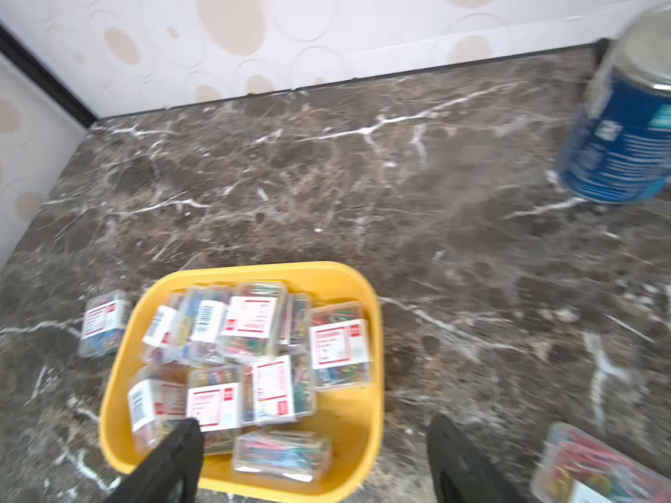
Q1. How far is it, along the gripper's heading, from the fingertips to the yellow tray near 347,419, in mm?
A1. ~115 millimeters

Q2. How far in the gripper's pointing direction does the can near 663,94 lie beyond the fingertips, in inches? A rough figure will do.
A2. ~6 inches

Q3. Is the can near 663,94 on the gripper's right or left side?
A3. Right

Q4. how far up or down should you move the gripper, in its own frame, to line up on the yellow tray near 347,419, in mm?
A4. 143 millimeters down

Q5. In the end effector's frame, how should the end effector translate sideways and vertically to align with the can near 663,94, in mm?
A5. 226 millimeters right; 94 millimeters up

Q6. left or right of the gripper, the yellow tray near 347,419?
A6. Right

